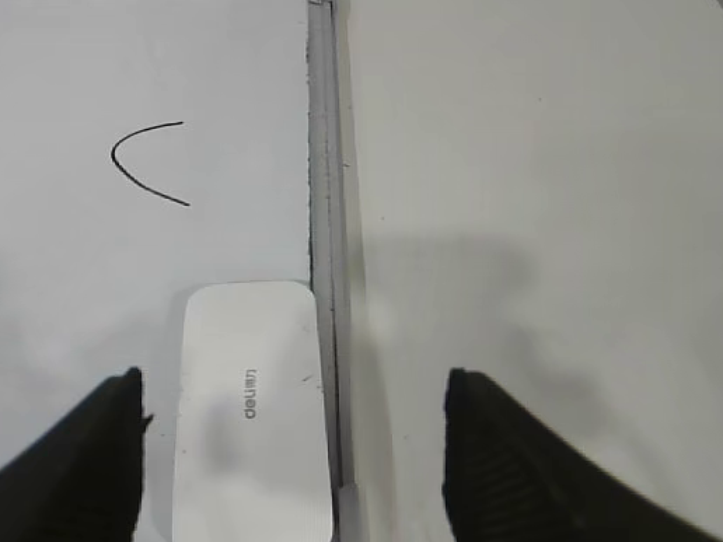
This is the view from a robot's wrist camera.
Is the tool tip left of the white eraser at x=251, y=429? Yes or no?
no
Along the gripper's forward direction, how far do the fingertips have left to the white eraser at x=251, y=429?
129 mm
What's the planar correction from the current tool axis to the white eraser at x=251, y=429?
left 14 mm / down 100 mm
